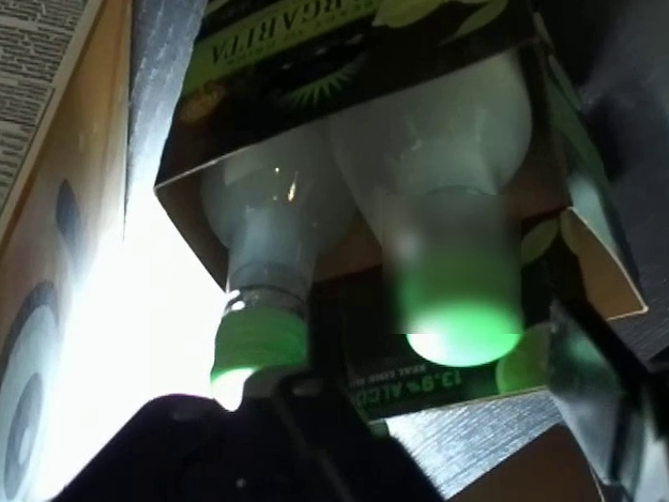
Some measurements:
Relative to the camera, the green cap located at x=259, y=341 sits at a depth of 0.187 metres.
Looking at the spot at pixel x=234, y=192 and the spot at pixel x=339, y=407, the one further back is the spot at pixel x=234, y=192.
From the viewpoint of this photo, the spot at pixel x=300, y=476 is 0.108 metres away.
The depth of the spot at pixel x=39, y=434 is 0.230 metres.
Looking through the camera, the black-and-green rectangular cardboard carton located at x=305, y=21 is about 0.234 metres away.
Depth comparison of the spot at pixel x=284, y=112 and the spot at pixel x=551, y=411: the farther is the spot at pixel x=551, y=411.
From the lens, the spot at pixel x=538, y=214 is about 0.214 metres away.
